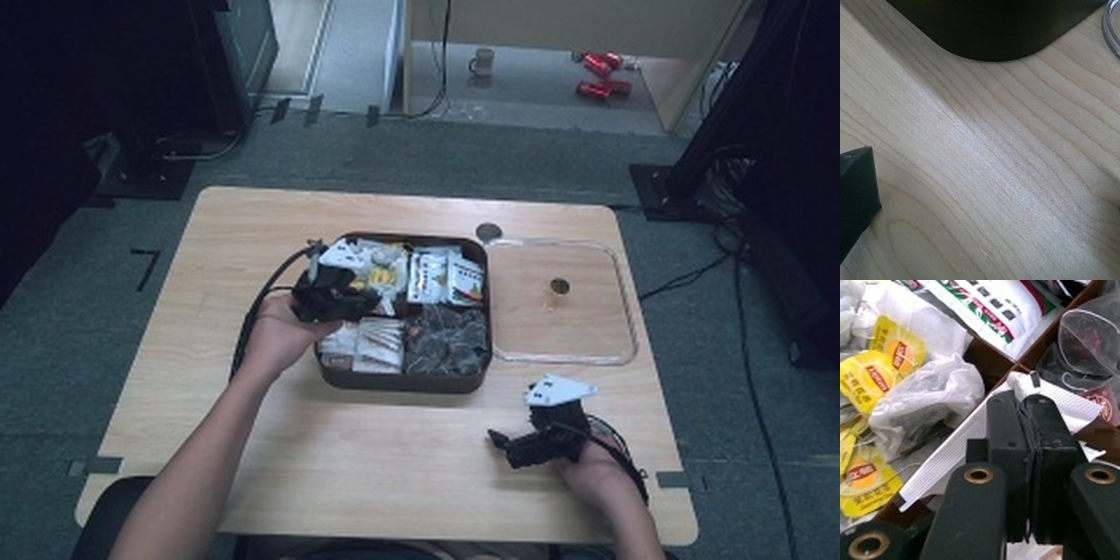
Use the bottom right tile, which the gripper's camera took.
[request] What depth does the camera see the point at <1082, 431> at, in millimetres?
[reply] 161 mm.
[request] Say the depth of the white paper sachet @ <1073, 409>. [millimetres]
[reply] 140 mm.
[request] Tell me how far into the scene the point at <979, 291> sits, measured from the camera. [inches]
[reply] 7.0 in.
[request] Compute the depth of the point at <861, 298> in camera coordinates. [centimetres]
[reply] 17.2 cm.
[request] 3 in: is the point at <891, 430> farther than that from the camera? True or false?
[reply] True.
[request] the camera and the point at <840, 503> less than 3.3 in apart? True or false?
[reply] False.
